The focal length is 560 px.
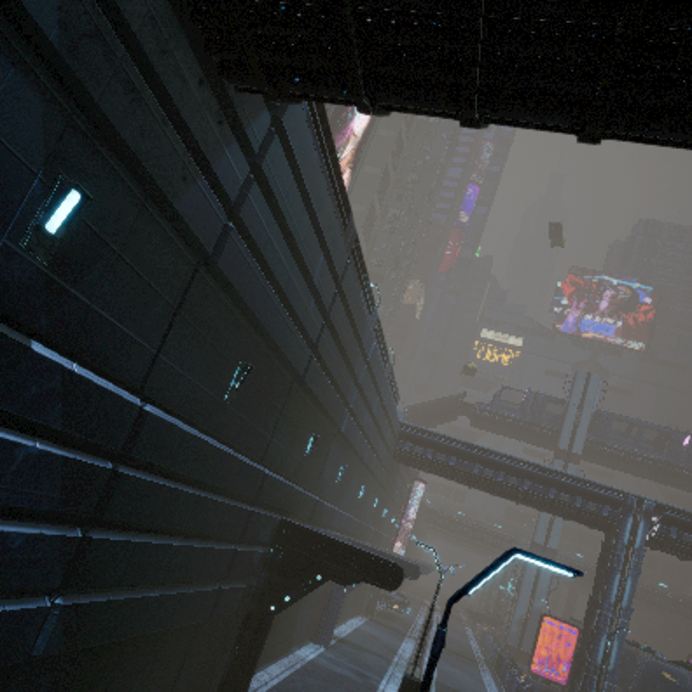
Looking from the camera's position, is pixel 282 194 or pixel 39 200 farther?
pixel 282 194

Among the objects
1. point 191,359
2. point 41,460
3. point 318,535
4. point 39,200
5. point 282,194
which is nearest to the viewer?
point 39,200

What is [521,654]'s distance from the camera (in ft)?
158

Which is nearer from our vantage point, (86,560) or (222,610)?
(86,560)

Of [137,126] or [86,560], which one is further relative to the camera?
[86,560]

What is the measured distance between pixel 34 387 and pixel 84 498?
2018mm

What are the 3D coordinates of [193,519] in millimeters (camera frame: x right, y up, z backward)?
(-2910, -3269, -10200)

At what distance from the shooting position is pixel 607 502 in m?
30.1

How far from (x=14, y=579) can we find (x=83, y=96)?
5407mm

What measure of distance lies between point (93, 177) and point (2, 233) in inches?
51.9

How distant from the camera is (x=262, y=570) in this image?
14.9 meters

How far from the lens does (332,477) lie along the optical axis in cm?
2109

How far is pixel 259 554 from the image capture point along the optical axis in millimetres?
14488

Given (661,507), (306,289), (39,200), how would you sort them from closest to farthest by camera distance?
(39,200), (306,289), (661,507)

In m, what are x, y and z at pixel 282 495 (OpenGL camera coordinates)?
(-1.80, -4.08, -15.00)

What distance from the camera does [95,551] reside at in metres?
7.52

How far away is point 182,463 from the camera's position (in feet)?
30.4

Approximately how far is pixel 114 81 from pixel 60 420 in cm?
378

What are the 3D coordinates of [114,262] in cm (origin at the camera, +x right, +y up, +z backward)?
(-290, 103, -678)

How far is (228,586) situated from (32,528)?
7621 millimetres

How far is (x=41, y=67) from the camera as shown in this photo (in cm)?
518

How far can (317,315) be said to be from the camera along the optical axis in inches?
546

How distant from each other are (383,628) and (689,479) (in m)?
32.8
